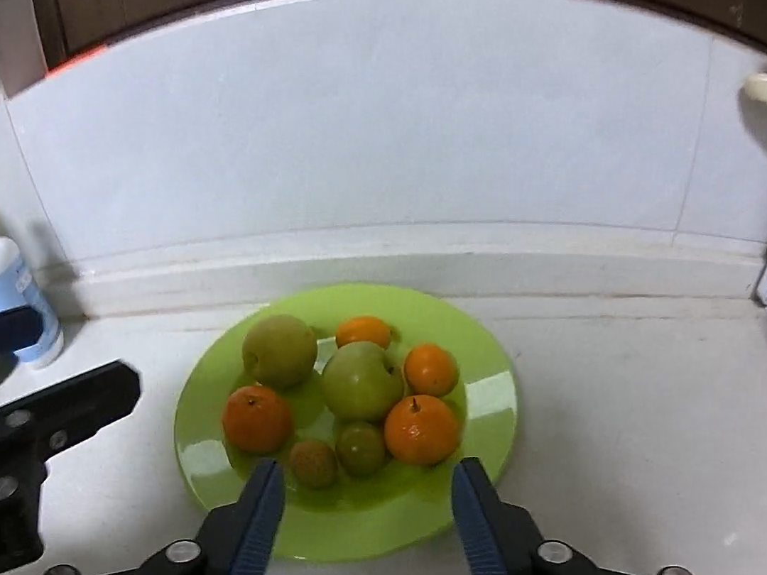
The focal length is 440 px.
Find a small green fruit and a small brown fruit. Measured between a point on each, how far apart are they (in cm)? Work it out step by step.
Small green fruit: at (360, 446), depth ≈ 23.7 cm
Small brown fruit: at (312, 463), depth ≈ 23.3 cm
Difference in the image plane ≈ 2.7 cm
Depth difference = 23.7 − 23.3 = 0.4 cm
Distance = √(difference in the image plane² + depth difference²) = √(2.7² + 0.4²) = 2.7 cm
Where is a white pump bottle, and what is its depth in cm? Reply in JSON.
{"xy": [7, 282], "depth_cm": 28.9}
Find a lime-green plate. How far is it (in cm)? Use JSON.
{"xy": [409, 507], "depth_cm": 22.1}
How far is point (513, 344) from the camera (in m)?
0.320
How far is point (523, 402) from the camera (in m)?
0.280
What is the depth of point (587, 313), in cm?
33.9
